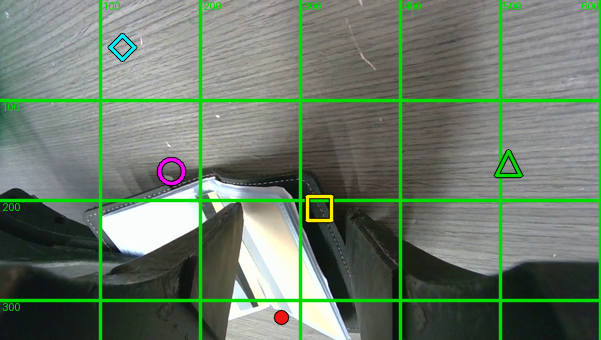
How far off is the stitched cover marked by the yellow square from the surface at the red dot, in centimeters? Estimated: 11.6 cm.
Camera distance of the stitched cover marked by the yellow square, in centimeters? 14.4 cm, roughly.
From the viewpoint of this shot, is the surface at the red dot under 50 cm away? yes
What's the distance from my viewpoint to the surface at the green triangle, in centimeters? About 11.0 cm.
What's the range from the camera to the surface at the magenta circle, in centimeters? It's about 19.0 cm away.
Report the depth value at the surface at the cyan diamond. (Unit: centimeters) Close to 15.8 cm.
